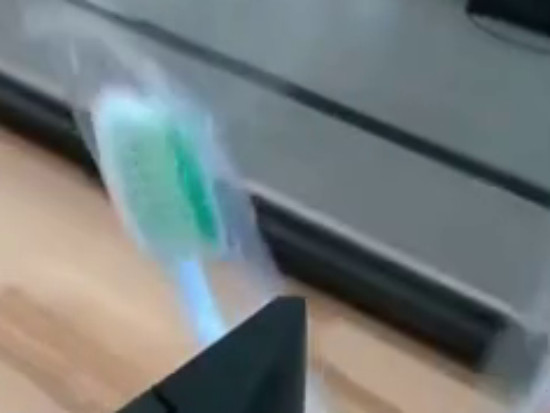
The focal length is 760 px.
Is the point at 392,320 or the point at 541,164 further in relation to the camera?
the point at 541,164

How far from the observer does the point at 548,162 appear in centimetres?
199.9

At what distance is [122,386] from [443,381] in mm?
123

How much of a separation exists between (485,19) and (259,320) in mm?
2781

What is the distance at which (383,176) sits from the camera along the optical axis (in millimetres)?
1877

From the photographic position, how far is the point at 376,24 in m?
2.545

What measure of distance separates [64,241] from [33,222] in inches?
0.73

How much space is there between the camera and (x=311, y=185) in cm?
181.6

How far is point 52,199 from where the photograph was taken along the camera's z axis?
1.184ft

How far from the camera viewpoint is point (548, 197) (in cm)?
186.9

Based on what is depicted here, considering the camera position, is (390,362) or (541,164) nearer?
(390,362)

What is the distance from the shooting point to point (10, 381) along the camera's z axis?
28.3cm

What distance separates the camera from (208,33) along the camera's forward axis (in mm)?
2371

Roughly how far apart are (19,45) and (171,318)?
2.052m

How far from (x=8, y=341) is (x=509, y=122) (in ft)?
6.645

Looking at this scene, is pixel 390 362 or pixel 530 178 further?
pixel 530 178

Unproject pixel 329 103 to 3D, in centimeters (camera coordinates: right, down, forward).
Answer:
(16.0, -28.7, 211.9)

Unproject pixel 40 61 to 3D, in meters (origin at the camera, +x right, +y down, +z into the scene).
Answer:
(-0.626, -0.393, 2.136)

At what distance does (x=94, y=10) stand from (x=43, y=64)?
34.5 centimetres

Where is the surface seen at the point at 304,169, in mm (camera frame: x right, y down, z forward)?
(78, -91, 1862)

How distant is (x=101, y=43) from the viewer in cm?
225.0
